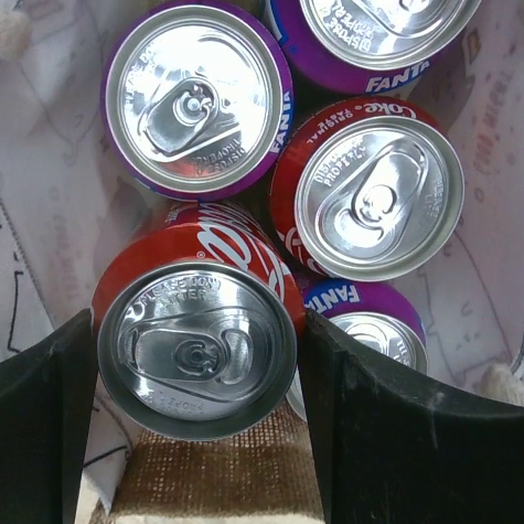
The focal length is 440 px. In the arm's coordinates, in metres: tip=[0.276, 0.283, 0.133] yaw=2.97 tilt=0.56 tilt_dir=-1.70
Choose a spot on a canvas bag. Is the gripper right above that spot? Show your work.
Canvas bag: pixel (34, 203)
Spot straight below the gripper: (199, 316)
Error right in the image ≈ -0.055 m
Error up in the image ≈ 0.038 m
Image right, in the arm's axes = (cos(yaw), sin(yaw)) = (cos(2.97), sin(2.97)) = (-0.985, 0.171)
Image up, in the arm's axes = (-sin(yaw), cos(yaw)) = (-0.171, -0.985)
Move = error right · image right + error up · image up = -0.055 · (-0.985, 0.171) + 0.038 · (-0.171, -0.985) = (0.048, -0.047) m
Goal = tip + move = (0.276, 0.283) + (0.048, -0.047) = (0.324, 0.236) m
Length of the move = √(0.048² + (-0.047)²) = 0.067 m
Lined up (within 0.02 m)? 0.067 ≥ 0.02, so no
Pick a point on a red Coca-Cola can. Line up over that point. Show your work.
Red Coca-Cola can: pixel (367, 192)
Spot straight below the gripper: (199, 316)
Error right in the image ≈ 0.054 m
Error up in the image ≈ 0.042 m
Image right, in the arm's axes = (cos(yaw), sin(yaw)) = (cos(2.97), sin(2.97)) = (-0.985, 0.171)
Image up, in the arm's axes = (-sin(yaw), cos(yaw)) = (-0.171, -0.985)
Move = error right · image right + error up · image up = 0.054 · (-0.985, 0.171) + 0.042 · (-0.171, -0.985) = (-0.060, -0.032) m
Goal = tip + move = (0.276, 0.283) + (-0.060, -0.032) = (0.216, 0.251) m
Length of the move = √((-0.060)² + (-0.032)²) = 0.068 m
Lined up before the move (within 0.02 m)? 0.068 ≥ 0.02, so no
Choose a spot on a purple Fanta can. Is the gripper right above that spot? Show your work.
Purple Fanta can: pixel (355, 46)
Spot straight below the gripper: (199, 316)
Error right in the image ≈ 0.046 m
Error up in the image ≈ 0.084 m
Image right, in the arm's axes = (cos(yaw), sin(yaw)) = (cos(2.97), sin(2.97)) = (-0.985, 0.171)
Image up, in the arm's axes = (-sin(yaw), cos(yaw)) = (-0.171, -0.985)
Move = error right · image right + error up · image up = 0.046 · (-0.985, 0.171) + 0.084 · (-0.171, -0.985) = (-0.060, -0.075) m
Goal = tip + move = (0.276, 0.283) + (-0.060, -0.075) = (0.216, 0.208) m
Length of the move = √((-0.060)² + (-0.075)²) = 0.096 m
Lined up (within 0.02 m)? 0.096 ≥ 0.02, so no
